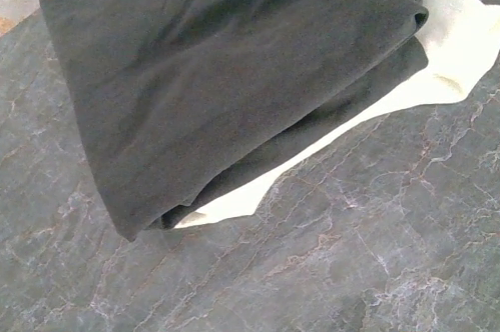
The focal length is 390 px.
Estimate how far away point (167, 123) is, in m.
0.24
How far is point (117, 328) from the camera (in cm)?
26.9
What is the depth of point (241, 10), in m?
0.26
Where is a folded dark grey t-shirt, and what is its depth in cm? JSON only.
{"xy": [230, 80], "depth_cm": 23.5}
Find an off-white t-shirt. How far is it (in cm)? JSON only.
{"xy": [451, 49], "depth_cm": 23.4}
